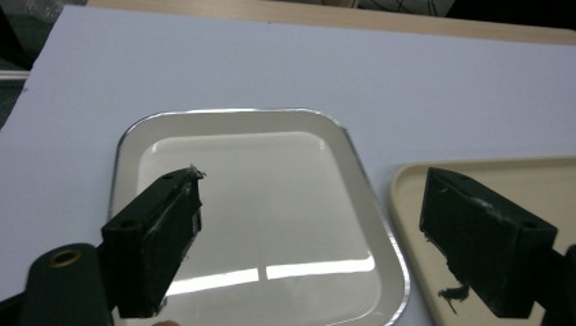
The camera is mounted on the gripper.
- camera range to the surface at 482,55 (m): 0.42
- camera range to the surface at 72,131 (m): 0.21
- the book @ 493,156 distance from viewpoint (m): Can't see any book
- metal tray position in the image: 224,116
